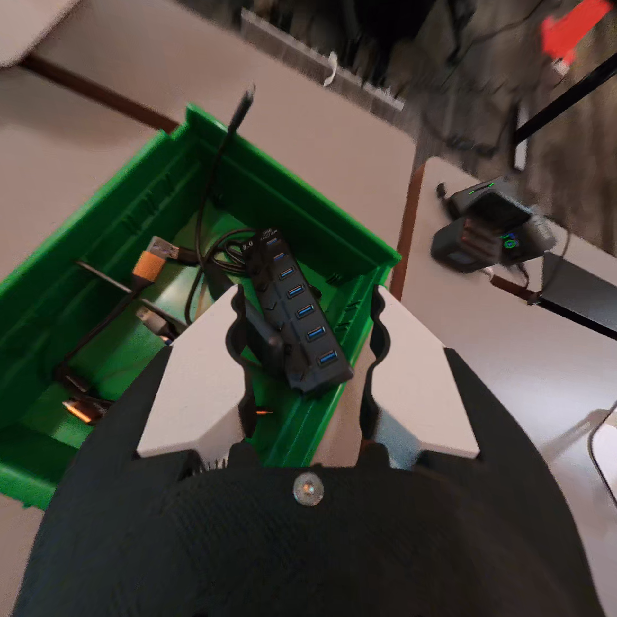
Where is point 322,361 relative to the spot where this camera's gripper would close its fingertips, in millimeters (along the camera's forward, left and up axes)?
(33, -10, -53)

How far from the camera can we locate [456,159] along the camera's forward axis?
59.26 inches

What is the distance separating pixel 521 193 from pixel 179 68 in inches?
80.01

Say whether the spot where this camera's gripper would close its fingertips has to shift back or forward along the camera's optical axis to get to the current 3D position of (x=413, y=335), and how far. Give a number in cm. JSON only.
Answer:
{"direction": "back", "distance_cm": 5.8}

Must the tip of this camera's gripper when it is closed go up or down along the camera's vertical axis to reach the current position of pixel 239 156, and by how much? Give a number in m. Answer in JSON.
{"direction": "up", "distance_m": 0.114}

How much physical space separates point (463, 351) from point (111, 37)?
583 millimetres

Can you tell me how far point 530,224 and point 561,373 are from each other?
0.252 m

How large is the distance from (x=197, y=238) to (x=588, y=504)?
2.170ft

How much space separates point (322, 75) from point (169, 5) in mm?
1294

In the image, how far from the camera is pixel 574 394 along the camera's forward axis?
426 mm

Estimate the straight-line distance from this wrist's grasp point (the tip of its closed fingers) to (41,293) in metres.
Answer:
0.173

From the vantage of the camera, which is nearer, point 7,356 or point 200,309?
point 7,356

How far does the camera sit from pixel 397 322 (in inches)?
3.98

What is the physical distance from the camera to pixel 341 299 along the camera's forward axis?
11.30 inches

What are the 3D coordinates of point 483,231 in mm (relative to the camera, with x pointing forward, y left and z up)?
(350, -236, 104)

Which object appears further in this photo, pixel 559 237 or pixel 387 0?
pixel 387 0

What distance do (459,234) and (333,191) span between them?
17.7 cm

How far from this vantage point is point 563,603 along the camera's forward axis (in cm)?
3.9

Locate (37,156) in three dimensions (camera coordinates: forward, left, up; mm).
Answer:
(251, 263, 147)

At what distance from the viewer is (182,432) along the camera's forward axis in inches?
2.48

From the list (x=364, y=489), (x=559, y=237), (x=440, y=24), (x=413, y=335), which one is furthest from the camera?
(x=440, y=24)

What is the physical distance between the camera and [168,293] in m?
0.265

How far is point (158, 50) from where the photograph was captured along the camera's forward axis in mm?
306

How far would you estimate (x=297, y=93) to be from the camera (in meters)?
0.356

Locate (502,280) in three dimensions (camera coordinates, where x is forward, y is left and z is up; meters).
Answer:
(0.427, -0.320, 0.046)

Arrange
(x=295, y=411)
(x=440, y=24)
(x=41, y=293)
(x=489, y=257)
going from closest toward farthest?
(x=41, y=293) → (x=295, y=411) → (x=489, y=257) → (x=440, y=24)
